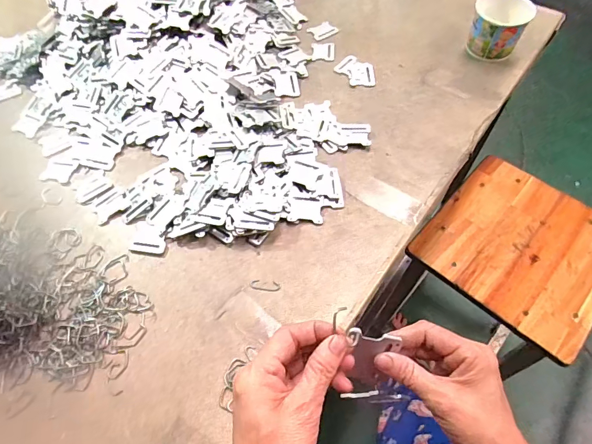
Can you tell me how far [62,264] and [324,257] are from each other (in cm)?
34.7

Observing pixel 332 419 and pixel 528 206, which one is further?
pixel 332 419

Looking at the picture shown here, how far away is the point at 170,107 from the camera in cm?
61.7

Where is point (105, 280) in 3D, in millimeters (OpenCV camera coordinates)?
(-247, 77, 488)

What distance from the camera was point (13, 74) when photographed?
0.70 meters

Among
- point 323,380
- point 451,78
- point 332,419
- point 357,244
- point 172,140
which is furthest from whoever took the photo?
point 332,419

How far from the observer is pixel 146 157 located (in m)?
0.59

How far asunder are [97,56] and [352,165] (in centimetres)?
49.2

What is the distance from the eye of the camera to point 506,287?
61.6 centimetres

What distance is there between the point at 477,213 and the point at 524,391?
25.40 inches

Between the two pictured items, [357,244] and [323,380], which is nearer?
[323,380]

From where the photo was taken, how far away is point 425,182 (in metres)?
0.54

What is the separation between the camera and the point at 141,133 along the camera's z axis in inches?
23.97

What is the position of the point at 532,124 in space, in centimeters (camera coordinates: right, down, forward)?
(95.4, -39.4, 151.6)

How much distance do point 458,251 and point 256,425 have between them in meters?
0.54

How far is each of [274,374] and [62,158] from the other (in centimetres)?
53.9

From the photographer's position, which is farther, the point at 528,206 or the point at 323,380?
the point at 528,206

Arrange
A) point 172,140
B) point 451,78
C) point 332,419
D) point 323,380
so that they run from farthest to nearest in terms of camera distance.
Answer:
point 332,419, point 451,78, point 172,140, point 323,380

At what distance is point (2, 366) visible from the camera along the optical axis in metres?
0.44

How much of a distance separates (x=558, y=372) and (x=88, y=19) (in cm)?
136.3

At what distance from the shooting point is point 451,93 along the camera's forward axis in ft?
2.10

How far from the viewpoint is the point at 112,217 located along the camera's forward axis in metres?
0.54

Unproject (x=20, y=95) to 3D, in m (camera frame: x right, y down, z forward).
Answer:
(-0.498, -0.229, 0.679)
